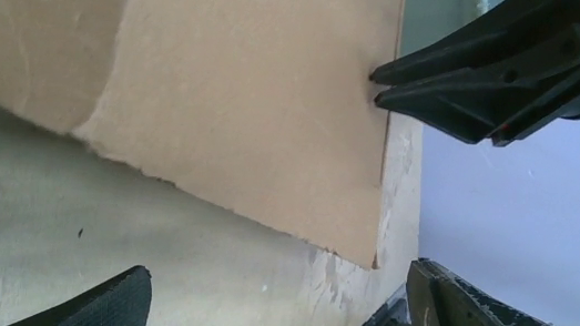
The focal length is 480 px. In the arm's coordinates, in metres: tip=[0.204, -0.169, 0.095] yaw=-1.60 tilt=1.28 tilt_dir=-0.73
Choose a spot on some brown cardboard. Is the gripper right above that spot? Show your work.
Brown cardboard: pixel (181, 39)
Going straight down, the gripper lands at: (81, 249)
Gap right in the image ≈ -0.018 m, ignoring height (the point only appears right of the landing spot because of the viewpoint)
Gap up in the image ≈ 0.070 m
Image right, in the arm's axes = (cos(yaw), sin(yaw)) = (cos(-1.60), sin(-1.60)) = (-0.029, -1.000)
Image up, in the arm's axes = (-sin(yaw), cos(yaw)) = (1.000, -0.029)
Move = gap right × image right + gap up × image up = -0.018 × (-0.029, -1.000) + 0.070 × (1.000, -0.029) = (0.071, 0.016) m
New position = tip + move = (0.204, -0.169) + (0.071, 0.016) = (0.275, -0.153) m
Distance to move = √(0.071² + 0.016²) = 0.073 m
Lined up (within 0.02 m)? 0.073 ≥ 0.02, so no
